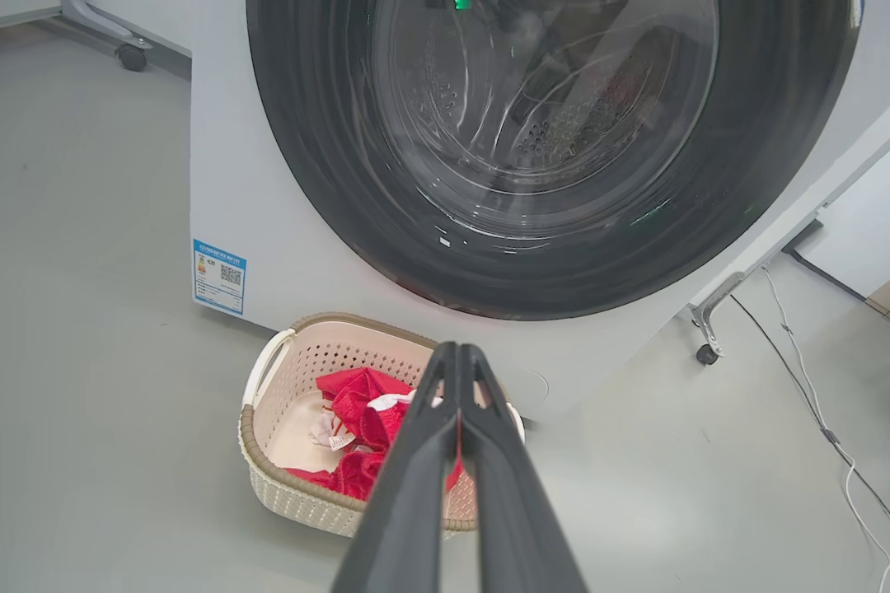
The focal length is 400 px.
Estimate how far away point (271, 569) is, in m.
0.400
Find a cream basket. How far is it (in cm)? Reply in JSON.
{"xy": [330, 343], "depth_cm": 49.3}
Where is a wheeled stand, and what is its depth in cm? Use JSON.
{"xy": [708, 355], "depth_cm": 110.6}
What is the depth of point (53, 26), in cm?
90.0
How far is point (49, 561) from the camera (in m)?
0.333
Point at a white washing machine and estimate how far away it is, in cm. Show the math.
Location: (484, 165)
Opposite edges: (191, 210), (765, 210)
Span in the image = 765 - 191 = 574 px
Real span ≈ 57.5 cm
Distance = focal length · real span / span in the image = 400 · 57.5 / 574 = 40.1 cm
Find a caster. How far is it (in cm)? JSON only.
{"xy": [133, 58], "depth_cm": 90.5}
